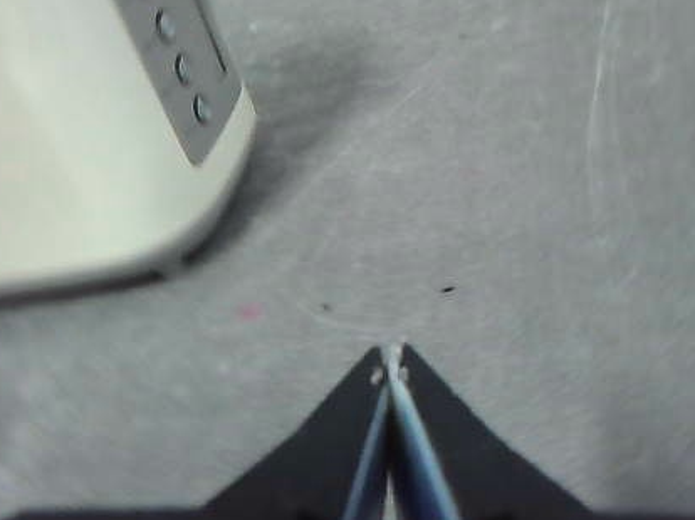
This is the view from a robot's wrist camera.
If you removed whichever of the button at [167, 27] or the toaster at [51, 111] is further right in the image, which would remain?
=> the toaster
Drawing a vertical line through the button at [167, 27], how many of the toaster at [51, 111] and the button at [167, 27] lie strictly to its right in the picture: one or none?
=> none
